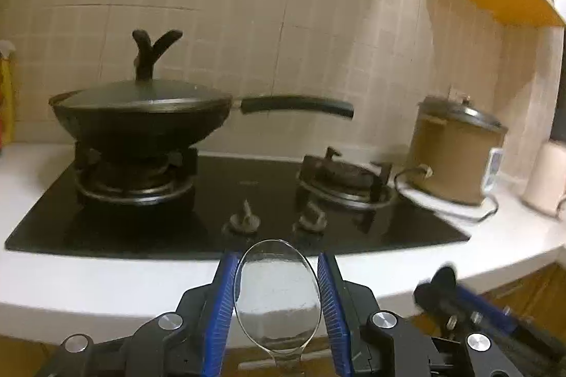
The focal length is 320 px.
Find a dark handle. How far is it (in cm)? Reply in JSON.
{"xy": [292, 102], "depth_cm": 46.3}
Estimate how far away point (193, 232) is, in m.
0.390
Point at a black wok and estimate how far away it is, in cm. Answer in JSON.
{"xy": [138, 118], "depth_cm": 36.1}
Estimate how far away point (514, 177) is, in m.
1.004
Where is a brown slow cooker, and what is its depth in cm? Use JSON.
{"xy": [455, 155], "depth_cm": 67.4}
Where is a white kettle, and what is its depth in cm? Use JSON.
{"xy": [549, 185], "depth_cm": 73.2}
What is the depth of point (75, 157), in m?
0.472
